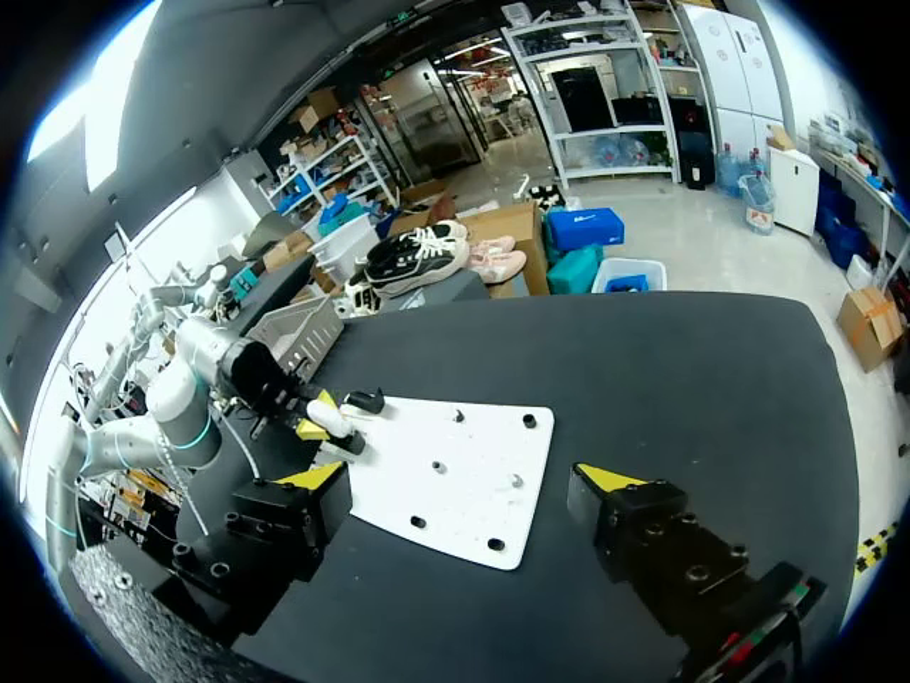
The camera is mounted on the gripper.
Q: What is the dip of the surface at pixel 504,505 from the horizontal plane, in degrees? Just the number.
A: 1
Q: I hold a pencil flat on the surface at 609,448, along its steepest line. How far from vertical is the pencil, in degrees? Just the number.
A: 90
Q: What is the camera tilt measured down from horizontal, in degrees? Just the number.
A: 39
